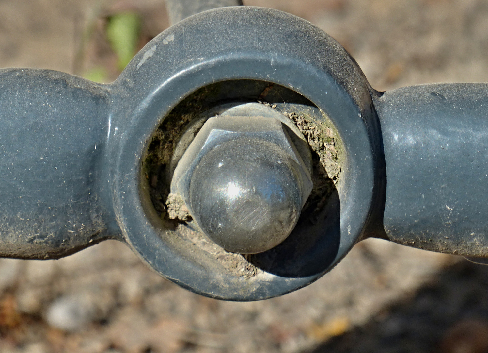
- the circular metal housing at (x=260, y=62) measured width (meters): 0.06
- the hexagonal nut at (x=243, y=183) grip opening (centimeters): 3
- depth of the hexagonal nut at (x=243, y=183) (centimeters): 16
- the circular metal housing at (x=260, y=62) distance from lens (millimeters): 169
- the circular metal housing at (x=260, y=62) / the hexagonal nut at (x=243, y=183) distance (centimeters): 3
